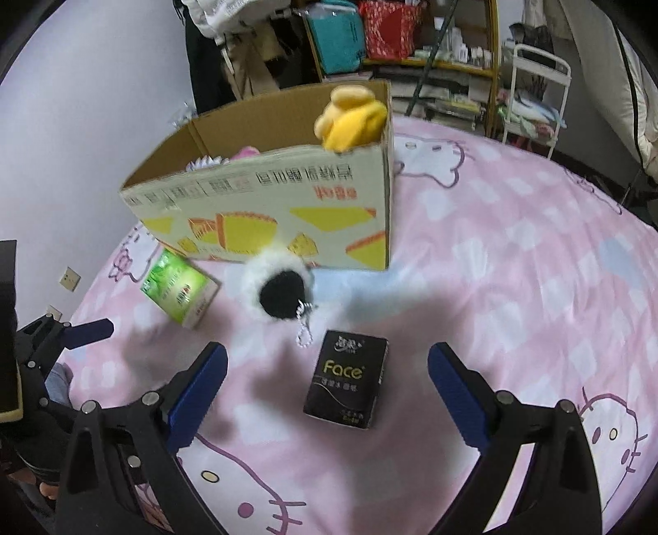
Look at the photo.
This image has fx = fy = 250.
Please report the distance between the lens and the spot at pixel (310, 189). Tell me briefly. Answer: About 5.6 inches.
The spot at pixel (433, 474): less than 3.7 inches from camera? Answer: No
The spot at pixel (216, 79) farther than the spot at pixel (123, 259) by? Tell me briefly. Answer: by 15.3 inches
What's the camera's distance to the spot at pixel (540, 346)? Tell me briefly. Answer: Somewhere near 5.7 inches.
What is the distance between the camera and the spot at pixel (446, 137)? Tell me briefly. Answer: Roughly 12.1 inches from the viewpoint.
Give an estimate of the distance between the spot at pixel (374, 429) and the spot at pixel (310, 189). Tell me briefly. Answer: About 6.4 inches, straight-line.
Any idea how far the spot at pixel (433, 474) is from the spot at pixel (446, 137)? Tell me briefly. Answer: ~15.8 inches
